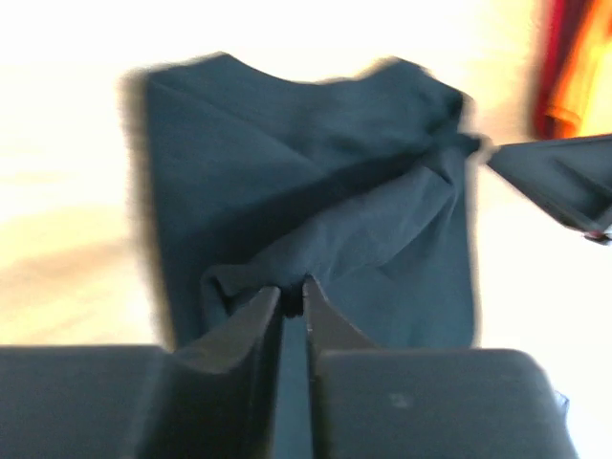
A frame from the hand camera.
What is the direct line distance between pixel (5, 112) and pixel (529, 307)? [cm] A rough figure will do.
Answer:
roughly 56 cm
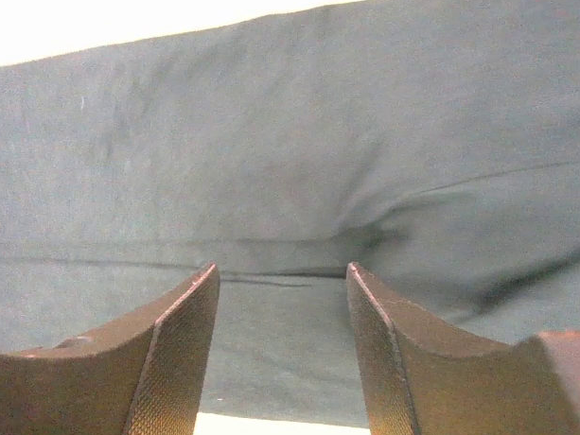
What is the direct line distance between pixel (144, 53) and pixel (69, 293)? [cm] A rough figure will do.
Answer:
roughly 18 cm
